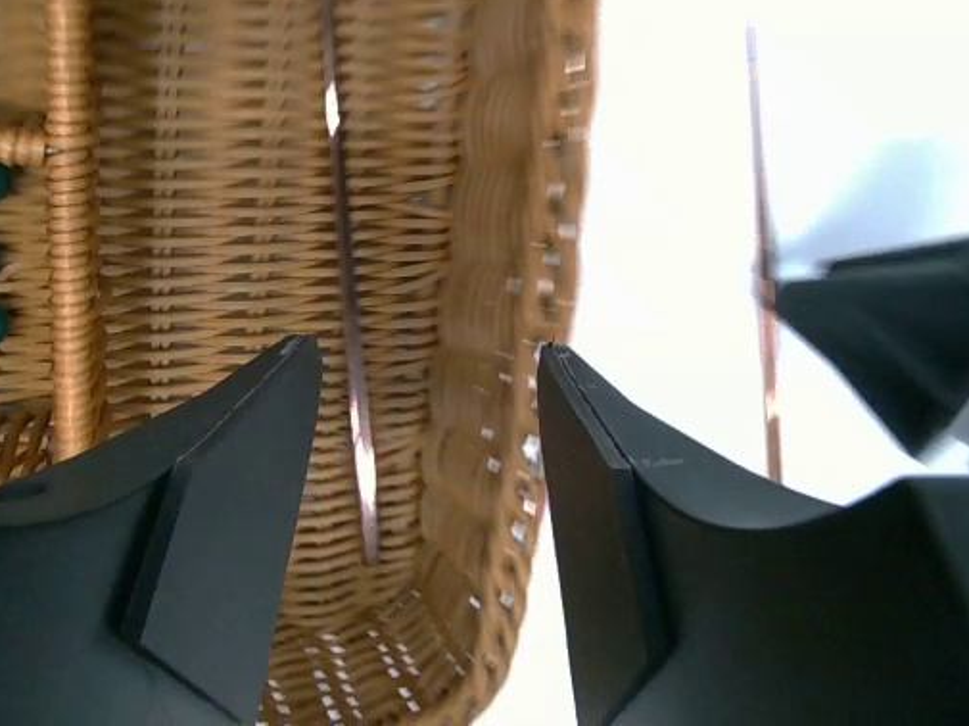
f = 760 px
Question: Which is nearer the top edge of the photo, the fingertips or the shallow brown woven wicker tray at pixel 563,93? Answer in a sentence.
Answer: The shallow brown woven wicker tray at pixel 563,93 is nearer the top of the photo than the fingertips.

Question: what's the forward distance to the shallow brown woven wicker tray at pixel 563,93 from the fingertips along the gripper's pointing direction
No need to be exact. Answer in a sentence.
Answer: The approach-axis offset between the TCP and the shallow brown woven wicker tray at pixel 563,93 is 8 centimetres.

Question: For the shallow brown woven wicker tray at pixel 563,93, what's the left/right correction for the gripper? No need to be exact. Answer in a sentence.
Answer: Relative to the jaws, the side-to-side position of the shallow brown woven wicker tray at pixel 563,93 is 3 centimetres to the right.

